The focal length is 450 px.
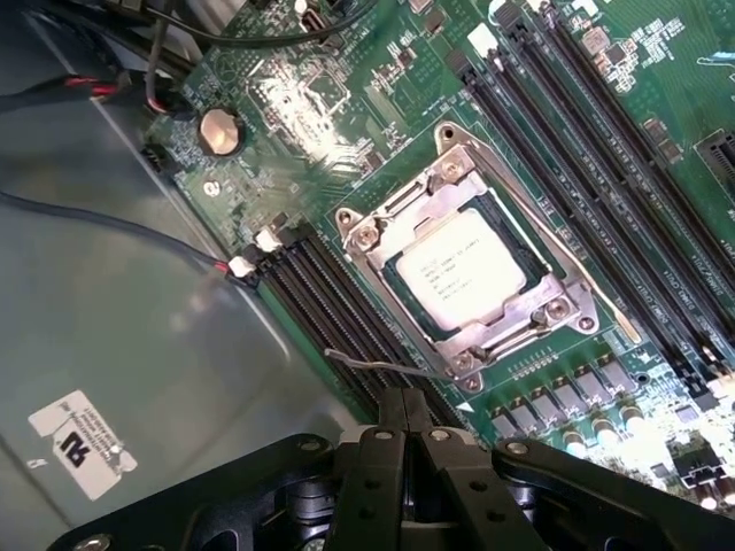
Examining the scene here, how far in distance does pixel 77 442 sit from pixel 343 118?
15.0cm

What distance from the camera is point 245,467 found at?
0.095 meters

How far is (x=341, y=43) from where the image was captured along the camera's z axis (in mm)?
181

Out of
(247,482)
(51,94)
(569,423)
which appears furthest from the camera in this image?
(569,423)

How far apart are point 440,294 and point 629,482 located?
4.34 inches

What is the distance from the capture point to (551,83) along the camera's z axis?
0.522ft

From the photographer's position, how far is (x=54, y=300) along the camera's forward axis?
14.9cm

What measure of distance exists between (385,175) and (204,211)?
3.76 inches

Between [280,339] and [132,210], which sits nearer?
[132,210]

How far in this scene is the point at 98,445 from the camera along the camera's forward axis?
0.135 metres

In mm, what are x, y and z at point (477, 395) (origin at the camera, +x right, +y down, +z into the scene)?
(51, 53, 208)

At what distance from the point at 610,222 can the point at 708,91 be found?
51 mm

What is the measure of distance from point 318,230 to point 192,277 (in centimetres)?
6.1

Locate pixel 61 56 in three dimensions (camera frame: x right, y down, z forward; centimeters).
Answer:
(-14.8, -10.9, 21.7)

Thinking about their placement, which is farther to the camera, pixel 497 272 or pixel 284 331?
pixel 284 331

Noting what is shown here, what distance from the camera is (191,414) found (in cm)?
16.5

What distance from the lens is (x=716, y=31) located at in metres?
0.144

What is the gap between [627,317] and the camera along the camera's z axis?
0.177 metres

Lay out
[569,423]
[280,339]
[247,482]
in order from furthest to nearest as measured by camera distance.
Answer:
[280,339] → [569,423] → [247,482]

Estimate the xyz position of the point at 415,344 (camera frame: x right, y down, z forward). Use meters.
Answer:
(0.022, 0.030, 0.210)

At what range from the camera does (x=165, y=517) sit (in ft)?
0.256

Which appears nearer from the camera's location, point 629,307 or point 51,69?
point 629,307
